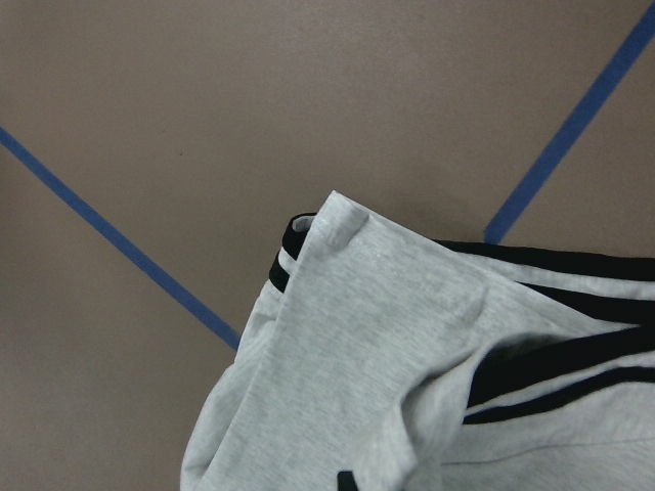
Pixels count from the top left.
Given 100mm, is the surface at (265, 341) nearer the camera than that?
No

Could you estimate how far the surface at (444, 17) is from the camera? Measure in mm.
Roughly 254mm

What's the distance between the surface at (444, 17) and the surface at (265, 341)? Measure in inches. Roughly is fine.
Roughly 8in

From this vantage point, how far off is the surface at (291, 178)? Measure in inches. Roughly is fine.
Roughly 11in

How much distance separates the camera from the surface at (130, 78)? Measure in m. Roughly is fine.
Roughly 0.32m

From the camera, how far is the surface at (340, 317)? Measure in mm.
Roughly 257mm

